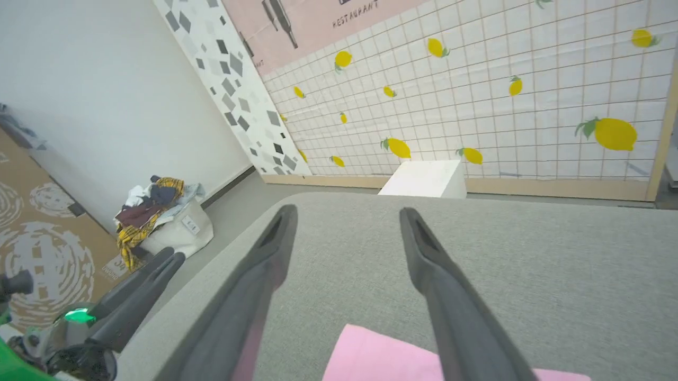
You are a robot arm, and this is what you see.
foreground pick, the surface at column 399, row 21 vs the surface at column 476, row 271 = surface at column 476, row 271
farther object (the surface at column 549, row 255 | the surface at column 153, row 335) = surface at column 153, row 335
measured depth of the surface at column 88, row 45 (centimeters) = 138
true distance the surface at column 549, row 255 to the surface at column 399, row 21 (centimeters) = 71
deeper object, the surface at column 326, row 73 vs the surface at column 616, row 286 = surface at column 326, row 73
